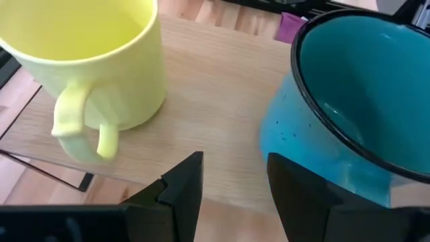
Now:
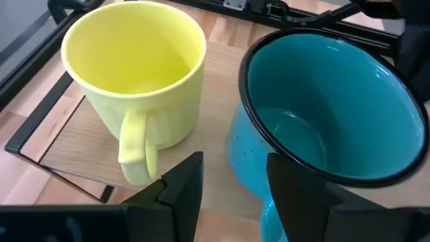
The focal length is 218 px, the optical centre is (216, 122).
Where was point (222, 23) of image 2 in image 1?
[209, 6]
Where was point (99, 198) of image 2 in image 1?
[77, 187]
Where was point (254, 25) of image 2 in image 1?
[243, 9]
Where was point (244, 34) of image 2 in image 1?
[232, 17]
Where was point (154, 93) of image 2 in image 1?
[94, 59]
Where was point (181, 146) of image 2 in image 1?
[150, 128]
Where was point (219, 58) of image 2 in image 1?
[195, 36]
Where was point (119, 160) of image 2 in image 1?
[54, 134]
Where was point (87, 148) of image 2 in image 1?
[47, 131]
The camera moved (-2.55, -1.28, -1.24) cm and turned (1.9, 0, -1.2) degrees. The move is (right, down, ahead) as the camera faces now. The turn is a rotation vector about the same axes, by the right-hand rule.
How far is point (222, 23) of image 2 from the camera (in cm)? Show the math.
Same point in image 1: (209, 6)
Lens distortion: small
With the camera's turn undone = (209, 6) rotated by (-1.9, 0, 1.2) degrees = (211, 15)
Parallax in x = 211 - 222 = -11 px
Pixels from centre = 211 - 216 = -5 px
Depth = (focal length * move right - pixels from centre * move ahead) / parallax = (218 * (-2.55) - (-5) * (-1.24)) / (-11) = (-555.9 - 6.2) / (-11) = -562.1 / (-11) = 51.1 cm
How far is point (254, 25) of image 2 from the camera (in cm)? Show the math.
Same point in image 1: (243, 9)
Lens distortion: small
With the camera's turn undone = (243, 9) rotated by (-1.9, 0, 1.2) degrees = (245, 19)
Parallax in x = 245 - 254 = -9 px, too small to triangulate
Estimated depth ~ 51.8 cm
